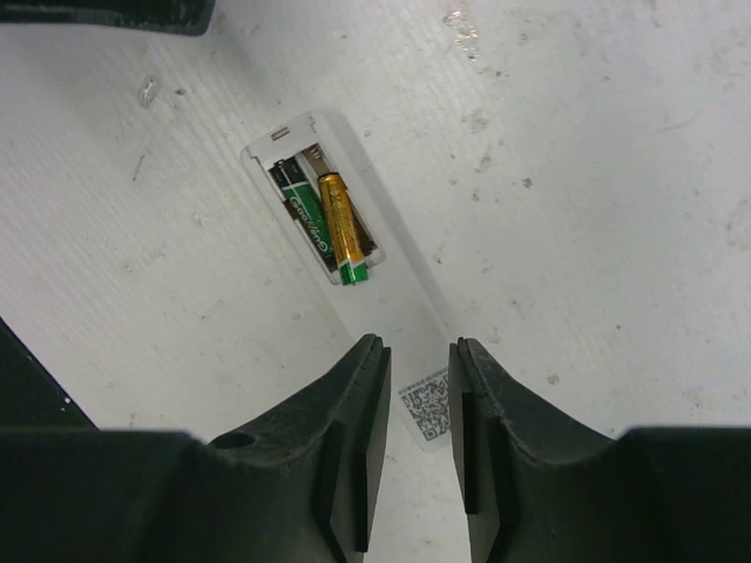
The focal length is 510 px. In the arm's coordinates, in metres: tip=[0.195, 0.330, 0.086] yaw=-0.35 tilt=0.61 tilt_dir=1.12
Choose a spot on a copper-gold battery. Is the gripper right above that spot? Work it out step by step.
Copper-gold battery: at (339, 219)
Where the gripper would land: (407, 276)
Error right in the image ≈ -0.026 m
Error up in the image ≈ 0.029 m
Image right, in the arm's axes = (cos(yaw), sin(yaw)) = (cos(-0.35), sin(-0.35)) = (0.939, -0.343)
Image up, in the arm's axes = (-sin(yaw), cos(yaw)) = (0.343, 0.939)
Move = error right × image right + error up × image up = -0.026 × (0.939, -0.343) + 0.029 × (0.343, 0.939) = (-0.014, 0.036) m
Target = tip + move = (0.195, 0.330) + (-0.014, 0.036) = (0.181, 0.366) m
Distance to move = √((-0.014)² + 0.036²) = 0.039 m
Lined up (within 0.02 m)? 0.039 ≥ 0.02, so no
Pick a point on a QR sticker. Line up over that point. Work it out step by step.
QR sticker: at (426, 393)
Where the gripper would land: (407, 276)
Error right in the image ≈ 0.006 m
Error up in the image ≈ -0.047 m
Image right, in the arm's axes = (cos(yaw), sin(yaw)) = (cos(-0.35), sin(-0.35)) = (0.939, -0.343)
Image up, in the arm's axes = (-sin(yaw), cos(yaw)) = (0.343, 0.939)
Move = error right × image right + error up × image up = 0.006 × (0.939, -0.343) + (-0.047) × (0.343, 0.939) = (-0.010, -0.046) m
Target = tip + move = (0.195, 0.330) + (-0.010, -0.046) = (0.185, 0.284) m
Distance to move = √((-0.010)² + (-0.046)²) = 0.047 m
Lined up before the move (within 0.02 m)? 0.047 ≥ 0.02, so no
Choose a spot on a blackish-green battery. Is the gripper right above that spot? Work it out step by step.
Blackish-green battery: at (288, 175)
Where the gripper would land: (407, 276)
Error right in the image ≈ -0.045 m
Error up in the image ≈ 0.044 m
Image right, in the arm's axes = (cos(yaw), sin(yaw)) = (cos(-0.35), sin(-0.35)) = (0.939, -0.343)
Image up, in the arm's axes = (-sin(yaw), cos(yaw)) = (0.343, 0.939)
Move = error right × image right + error up × image up = -0.045 × (0.939, -0.343) + 0.044 × (0.343, 0.939) = (-0.027, 0.057) m
Target = tip + move = (0.195, 0.330) + (-0.027, 0.057) = (0.168, 0.387) m
Distance to move = √((-0.027)² + 0.057²) = 0.063 m
Lined up (within 0.02 m)? 0.063 ≥ 0.02, so no
